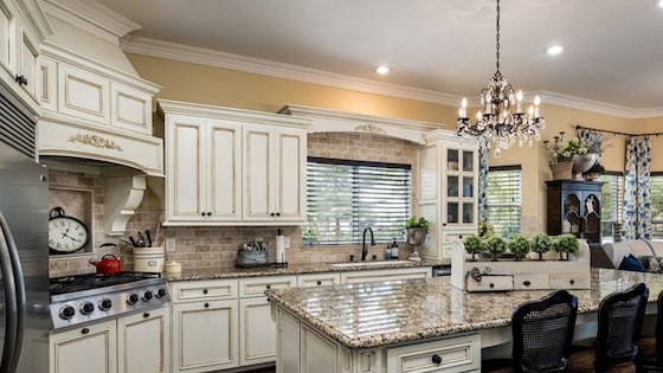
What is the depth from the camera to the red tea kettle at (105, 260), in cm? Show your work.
Edges: (89, 261), (122, 261)
Real span parallel to the image plane ≈ 26.2 cm
Span in pixels = 122 - 89 = 33 px
Focal length ≈ 400 px
Depth = focal length * real span / span in pixels = 400 * 26.2 / 33 = 317.6 cm
